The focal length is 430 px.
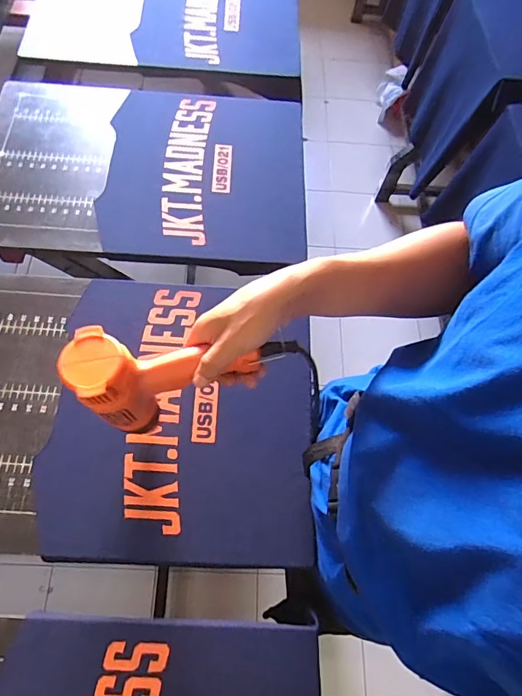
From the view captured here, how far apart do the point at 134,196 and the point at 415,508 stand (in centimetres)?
68.5

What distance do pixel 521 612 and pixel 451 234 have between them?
33.0 cm

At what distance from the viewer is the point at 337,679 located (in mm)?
1283

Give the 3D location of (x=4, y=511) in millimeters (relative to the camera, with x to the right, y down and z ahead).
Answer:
(-328, 209, 527)

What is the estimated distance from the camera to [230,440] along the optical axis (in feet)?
1.977

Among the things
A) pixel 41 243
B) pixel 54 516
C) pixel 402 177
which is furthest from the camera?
pixel 402 177

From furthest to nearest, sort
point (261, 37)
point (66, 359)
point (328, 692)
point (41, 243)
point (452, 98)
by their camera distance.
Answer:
point (452, 98) > point (328, 692) > point (261, 37) > point (41, 243) > point (66, 359)

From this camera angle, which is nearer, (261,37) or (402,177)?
(261,37)

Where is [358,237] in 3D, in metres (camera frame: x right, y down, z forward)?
(0.495, -0.569, 2.255)

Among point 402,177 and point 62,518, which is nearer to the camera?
point 62,518

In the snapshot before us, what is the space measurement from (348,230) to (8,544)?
2060 mm

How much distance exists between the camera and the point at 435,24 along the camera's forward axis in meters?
1.411

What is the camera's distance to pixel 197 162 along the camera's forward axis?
32.43 inches

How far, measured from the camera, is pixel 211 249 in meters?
0.748

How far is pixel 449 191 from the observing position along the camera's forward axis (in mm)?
1252

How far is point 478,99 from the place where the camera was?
1.533 meters

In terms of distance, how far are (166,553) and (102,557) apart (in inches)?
3.11

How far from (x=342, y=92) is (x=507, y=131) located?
157.3 cm

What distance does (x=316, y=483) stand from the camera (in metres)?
0.539

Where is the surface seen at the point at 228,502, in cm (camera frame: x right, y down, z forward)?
(-4.5, 20.9, 57.5)

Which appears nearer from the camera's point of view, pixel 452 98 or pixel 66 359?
pixel 66 359

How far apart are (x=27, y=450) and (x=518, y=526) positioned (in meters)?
0.559

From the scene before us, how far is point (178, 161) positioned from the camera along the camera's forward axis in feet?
2.702
